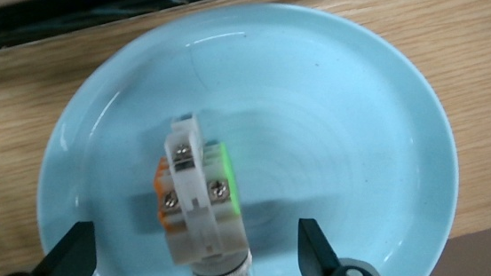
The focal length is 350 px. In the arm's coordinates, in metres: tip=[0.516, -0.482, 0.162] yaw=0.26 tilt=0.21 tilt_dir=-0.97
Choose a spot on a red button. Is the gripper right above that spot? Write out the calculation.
Red button: at (202, 214)
Where the gripper would land: (198, 227)
Offset right in the image ≈ 0.002 m
Offset up in the image ≈ 0.026 m
Image right, in the arm's axes = (cos(yaw), sin(yaw)) = (cos(0.26), sin(0.26)) = (0.966, 0.257)
Image up, in the arm's axes = (-sin(yaw), cos(yaw)) = (-0.257, 0.966)
Move = offset right × image right + offset up × image up = 0.002 × (0.966, 0.257) + 0.026 × (-0.257, 0.966) = (-0.005, 0.026) m
Goal = tip + move = (0.516, -0.482) + (-0.005, 0.026) = (0.511, -0.456) m
Length of the move = √((-0.005)² + 0.026²) = 0.026 m
Lined up (within 0.02 m)? 0.026 ≥ 0.02, so no
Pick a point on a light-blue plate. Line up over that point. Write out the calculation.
Light-blue plate: at (351, 138)
Where the gripper would land: (198, 227)
Offset right in the image ≈ 0.075 m
Offset up in the image ≈ 0.038 m
Image right, in the arm's axes = (cos(yaw), sin(yaw)) = (cos(0.26), sin(0.26)) = (0.966, 0.257)
Image up, in the arm's axes = (-sin(yaw), cos(yaw)) = (-0.257, 0.966)
Move = offset right × image right + offset up × image up = 0.075 × (0.966, 0.257) + 0.038 × (-0.257, 0.966) = (0.063, 0.056) m
Goal = tip + move = (0.516, -0.482) + (0.063, 0.056) = (0.579, -0.426) m
Length of the move = √(0.063² + 0.056²) = 0.084 m
Lined up already (within 0.02 m)? 0.084 ≥ 0.02, so no
